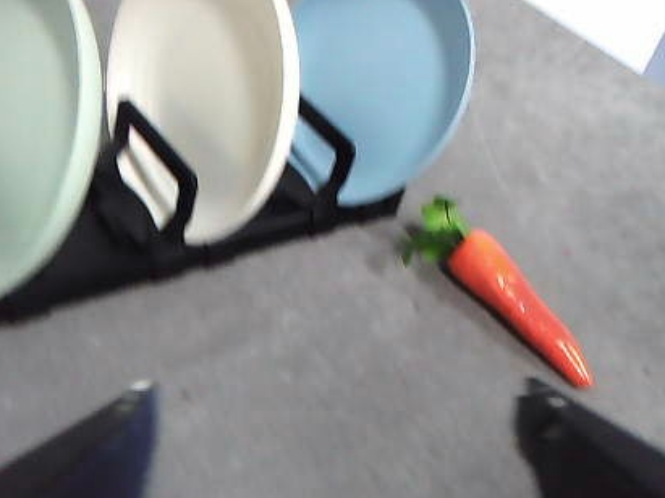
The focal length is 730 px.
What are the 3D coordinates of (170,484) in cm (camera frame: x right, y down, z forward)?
(-8.8, 12.8, 39.9)

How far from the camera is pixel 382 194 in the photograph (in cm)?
57.6

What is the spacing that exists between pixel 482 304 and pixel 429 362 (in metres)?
0.089

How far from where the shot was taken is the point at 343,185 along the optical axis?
22.89 inches

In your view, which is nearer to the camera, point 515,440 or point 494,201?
point 515,440

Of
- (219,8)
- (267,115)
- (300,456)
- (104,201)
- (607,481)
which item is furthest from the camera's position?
(104,201)

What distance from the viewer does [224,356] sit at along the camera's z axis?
0.476m

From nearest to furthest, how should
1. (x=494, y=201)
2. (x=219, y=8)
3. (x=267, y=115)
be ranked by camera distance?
(x=267, y=115) < (x=219, y=8) < (x=494, y=201)

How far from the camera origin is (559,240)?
2.228 feet

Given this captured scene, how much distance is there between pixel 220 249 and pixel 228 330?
0.069m

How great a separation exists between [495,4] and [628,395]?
0.779 meters

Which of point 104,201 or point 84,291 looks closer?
point 84,291

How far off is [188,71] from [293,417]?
0.261 metres

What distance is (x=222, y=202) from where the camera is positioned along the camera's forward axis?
1.660 feet

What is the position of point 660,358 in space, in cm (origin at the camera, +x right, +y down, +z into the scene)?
(26.2, 8.7, 58.5)

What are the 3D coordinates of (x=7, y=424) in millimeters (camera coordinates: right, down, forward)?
(-178, 96, 405)

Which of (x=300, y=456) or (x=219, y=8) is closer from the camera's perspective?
(x=300, y=456)

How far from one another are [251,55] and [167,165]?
0.093 m

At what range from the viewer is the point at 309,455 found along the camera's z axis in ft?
1.420

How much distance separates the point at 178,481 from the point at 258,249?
20.9 centimetres

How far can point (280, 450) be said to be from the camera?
0.430 metres

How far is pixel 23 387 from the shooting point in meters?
0.425

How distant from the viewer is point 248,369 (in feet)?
1.550
